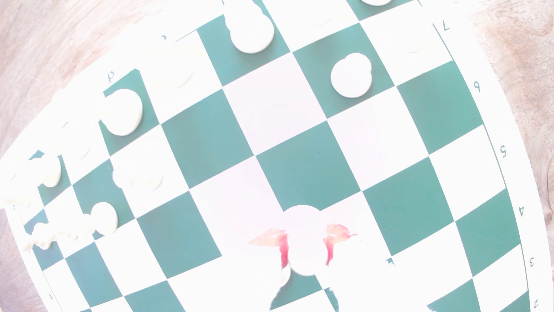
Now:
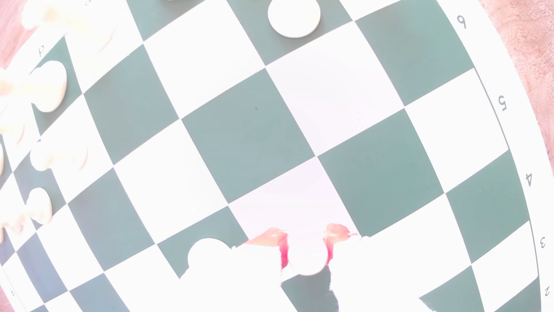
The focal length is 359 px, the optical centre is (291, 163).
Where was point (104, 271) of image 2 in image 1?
[167, 279]
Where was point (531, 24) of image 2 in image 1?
[533, 84]
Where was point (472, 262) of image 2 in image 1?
[473, 275]
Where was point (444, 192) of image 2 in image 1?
[454, 221]
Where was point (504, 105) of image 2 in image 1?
[504, 153]
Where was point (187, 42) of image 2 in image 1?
[262, 92]
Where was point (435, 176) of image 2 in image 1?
[448, 207]
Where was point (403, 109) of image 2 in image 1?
[428, 157]
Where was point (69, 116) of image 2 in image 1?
[145, 142]
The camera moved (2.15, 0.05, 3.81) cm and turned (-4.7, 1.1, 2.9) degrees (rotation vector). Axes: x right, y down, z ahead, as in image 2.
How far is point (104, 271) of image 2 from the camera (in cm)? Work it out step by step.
Match in image 1: (167, 279)
Lens distortion: too large to triangulate
Depth by eye ≈ 14.0 cm
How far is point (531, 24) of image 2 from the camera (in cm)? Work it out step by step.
Match in image 1: (533, 84)
Lens distortion: too large to triangulate
Depth by eye ≈ 11.9 cm
